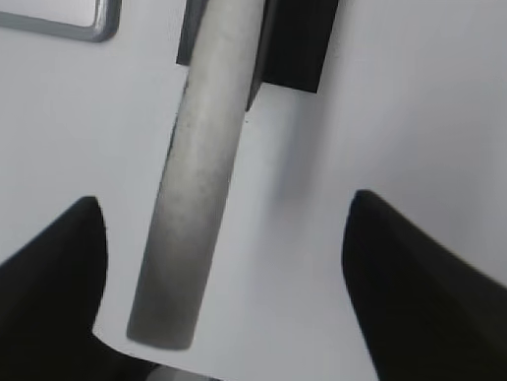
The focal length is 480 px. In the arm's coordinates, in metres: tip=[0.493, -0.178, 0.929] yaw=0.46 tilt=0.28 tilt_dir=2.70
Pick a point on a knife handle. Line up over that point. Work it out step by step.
Knife handle: pixel (205, 142)
Spot straight below the gripper: (230, 221)
Offset right in the picture ~ -0.007 m
Offset up in the picture ~ 0.022 m
Picture right, in the arm's axes = (cos(yaw), sin(yaw)) = (cos(0.46), sin(0.46)) = (0.896, 0.444)
Picture up, in the arm's axes = (-sin(yaw), cos(yaw)) = (-0.444, 0.896)
Move = offset right * picture right + offset up * picture up = -0.007 * (0.896, 0.444) + 0.022 * (-0.444, 0.896) = (-0.016, 0.017) m
New position = tip + move = (0.493, -0.178) + (-0.016, 0.017) = (0.477, -0.161) m
Distance to move = sqrt((-0.016)**2 + 0.017**2) = 0.023 m
Lined up before the move (within 0.02 m)? 0.023 >= 0.02, so no
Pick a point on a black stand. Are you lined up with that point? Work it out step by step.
Black stand: pixel (308, 3)
Spot straight below the gripper: (230, 221)
Offset right in the picture ~ 0.019 m
Offset up in the picture ~ 0.063 m
Picture right, in the arm's axes = (cos(yaw), sin(yaw)) = (cos(0.46), sin(0.46)) = (0.896, 0.444)
Picture up, in the arm's axes = (-sin(yaw), cos(yaw)) = (-0.444, 0.896)
Move = offset right * picture right + offset up * picture up = 0.019 * (0.896, 0.444) + 0.063 * (-0.444, 0.896) = (-0.011, 0.065) m
New position = tip + move = (0.493, -0.178) + (-0.011, 0.065) = (0.482, -0.113) m
Distance to move = sqrt((-0.011)**2 + 0.065**2) = 0.066 m
Lined up (within 0.02 m)? 0.066 >= 0.02, so no
